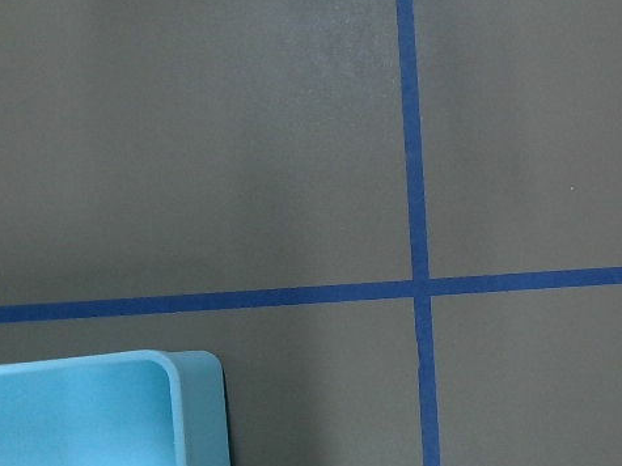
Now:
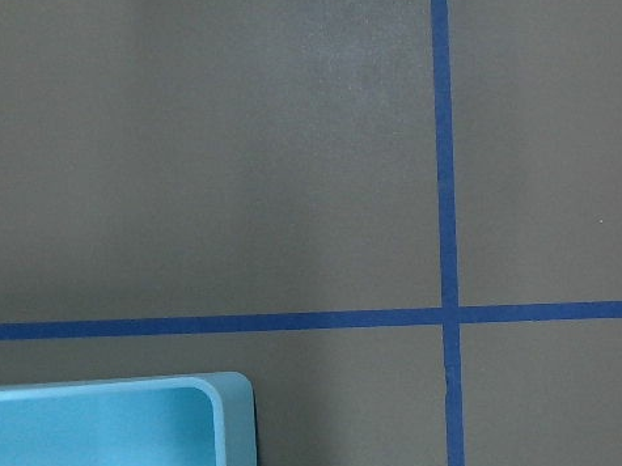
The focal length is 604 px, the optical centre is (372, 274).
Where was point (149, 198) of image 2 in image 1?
[112, 176]
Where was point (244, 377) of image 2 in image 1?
[212, 356]
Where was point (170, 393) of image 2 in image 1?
[133, 370]
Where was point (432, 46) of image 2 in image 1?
[396, 15]
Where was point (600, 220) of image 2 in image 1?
[570, 188]
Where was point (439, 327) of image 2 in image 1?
[410, 300]
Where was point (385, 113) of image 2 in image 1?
[350, 84]
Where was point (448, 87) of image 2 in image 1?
[413, 56]
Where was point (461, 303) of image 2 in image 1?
[431, 274]
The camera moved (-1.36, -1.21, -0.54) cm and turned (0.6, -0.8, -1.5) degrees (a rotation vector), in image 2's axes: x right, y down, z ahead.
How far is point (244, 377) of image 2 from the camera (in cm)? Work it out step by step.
Same point in image 1: (212, 356)
Lens distortion: small
Without the rotation = (212, 356) rotated by (-0.6, 0.8, 1.5) degrees = (219, 358)
Shift in x = 219 − 244 = -25 px
Pixels from centre = 219 − 372 = -153 px
Depth = (focal length × move right − pixels from centre × move ahead) / shift = (604 × (-1.36) − (-153) × (-0.54)) / (-25) = (-821.44 − 82.62) / (-25) = -904.06 / (-25) = 36.2 cm
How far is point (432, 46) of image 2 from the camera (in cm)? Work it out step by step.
Same point in image 1: (396, 15)
Lens distortion: small
Without the rotation = (396, 15) rotated by (-0.6, 0.8, 1.5) degrees = (411, 23)
Shift in y = 23 − 46 = -23 px
Pixels from centre = 23 − 274 = -251 px
Depth = (focal length × move down − pixels from centre × move ahead) / shift = (604 × (-1.21) − (-251) × (-0.54)) / (-23) = (-730.84 − 135.54) / (-23) = -866.38 / (-23) = 37.7 cm
